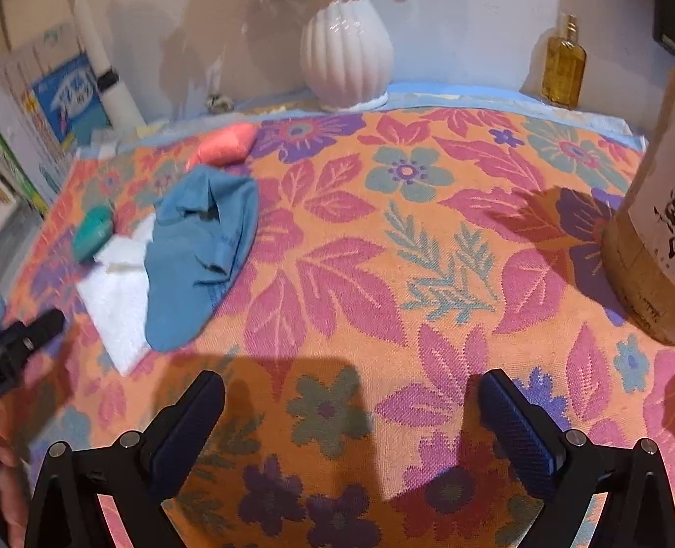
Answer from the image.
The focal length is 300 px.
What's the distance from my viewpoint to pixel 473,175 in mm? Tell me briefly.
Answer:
It's 180 mm away.
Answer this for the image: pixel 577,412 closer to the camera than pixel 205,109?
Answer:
yes
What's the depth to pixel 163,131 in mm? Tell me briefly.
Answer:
328 mm from the camera.
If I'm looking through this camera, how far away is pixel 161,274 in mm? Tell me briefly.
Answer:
158 mm, roughly.
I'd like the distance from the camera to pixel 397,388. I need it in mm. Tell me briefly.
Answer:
I'd say 110 mm.
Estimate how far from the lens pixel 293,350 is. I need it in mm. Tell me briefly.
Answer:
Around 127 mm.
